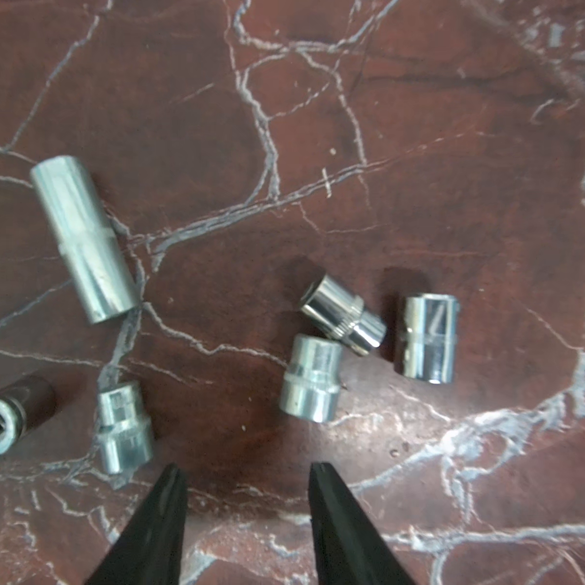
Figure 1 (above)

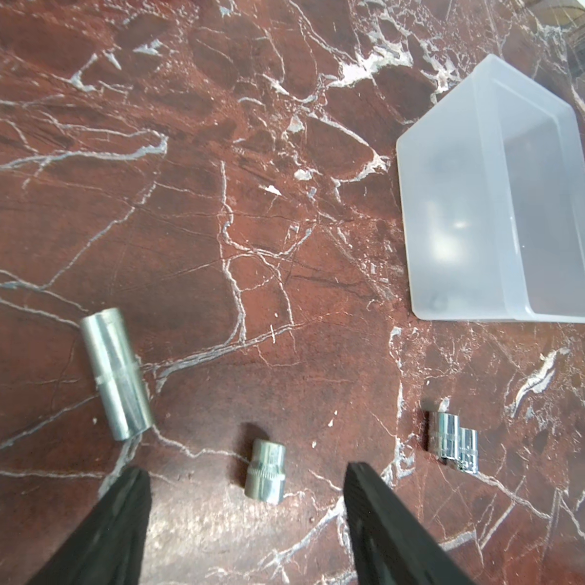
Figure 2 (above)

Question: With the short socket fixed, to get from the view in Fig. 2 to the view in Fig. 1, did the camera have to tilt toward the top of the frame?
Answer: no

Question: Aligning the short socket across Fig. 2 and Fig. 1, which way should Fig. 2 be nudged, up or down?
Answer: up

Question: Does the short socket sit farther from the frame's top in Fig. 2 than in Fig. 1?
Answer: yes

